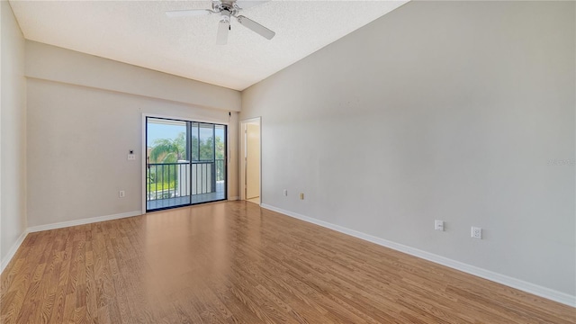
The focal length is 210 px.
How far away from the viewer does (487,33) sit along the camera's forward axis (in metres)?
2.10

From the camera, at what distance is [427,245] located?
2.51m

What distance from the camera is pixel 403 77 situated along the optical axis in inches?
106

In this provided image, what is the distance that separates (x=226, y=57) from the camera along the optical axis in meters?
3.73

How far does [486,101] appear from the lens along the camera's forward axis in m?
2.12

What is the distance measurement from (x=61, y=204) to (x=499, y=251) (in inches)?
235

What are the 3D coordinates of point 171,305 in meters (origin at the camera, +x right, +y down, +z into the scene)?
(-0.94, 1.16, 1.71)

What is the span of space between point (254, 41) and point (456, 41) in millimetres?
2612

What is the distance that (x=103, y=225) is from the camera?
3.62m

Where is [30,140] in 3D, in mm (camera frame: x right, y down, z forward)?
(-3933, -323, 3227)

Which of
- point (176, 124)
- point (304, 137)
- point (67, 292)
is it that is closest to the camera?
point (67, 292)

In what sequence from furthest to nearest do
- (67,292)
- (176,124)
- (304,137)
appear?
(176,124) > (304,137) > (67,292)

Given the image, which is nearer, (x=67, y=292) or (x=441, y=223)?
(x=67, y=292)

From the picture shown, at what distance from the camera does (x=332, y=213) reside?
3.53 metres

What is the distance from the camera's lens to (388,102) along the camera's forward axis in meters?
2.83

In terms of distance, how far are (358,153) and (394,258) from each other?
1.45m

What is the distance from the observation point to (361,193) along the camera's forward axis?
10.3ft

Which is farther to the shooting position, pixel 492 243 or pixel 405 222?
pixel 405 222

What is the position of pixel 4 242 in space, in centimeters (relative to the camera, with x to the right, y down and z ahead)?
(-312, 89, 233)

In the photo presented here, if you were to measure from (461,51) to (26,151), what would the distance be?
19.6 ft

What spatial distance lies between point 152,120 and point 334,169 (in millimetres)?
3916

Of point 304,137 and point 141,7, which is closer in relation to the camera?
point 141,7

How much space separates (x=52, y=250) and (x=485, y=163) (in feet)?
16.7
